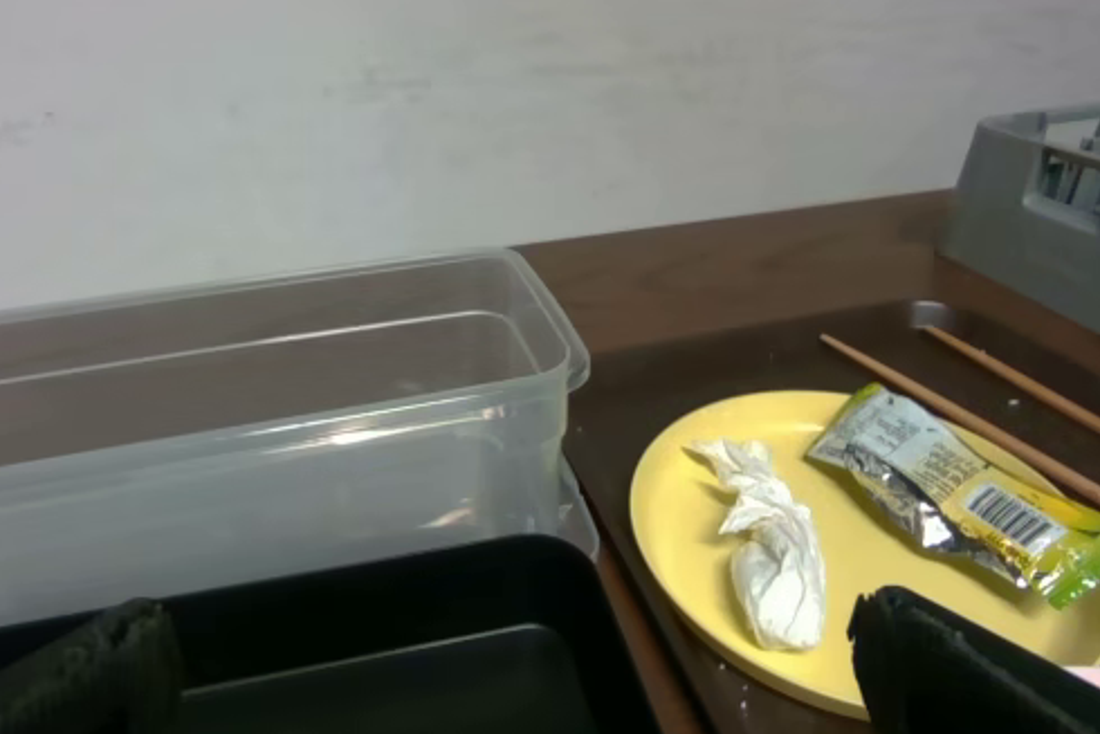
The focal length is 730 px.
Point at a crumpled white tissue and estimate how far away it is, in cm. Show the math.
Location: (771, 546)
Opposite edges: (736, 552), (814, 532)
Span in pixels = √((814 − 736)² + (552 − 532)²) = 81 px
Actual span ≈ 3.3 cm
Distance = focal length × actual span / span in pixels = 730 × 3.3 / 81 = 29.7 cm
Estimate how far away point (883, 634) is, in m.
0.084
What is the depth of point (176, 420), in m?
0.359
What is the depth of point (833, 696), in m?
0.241
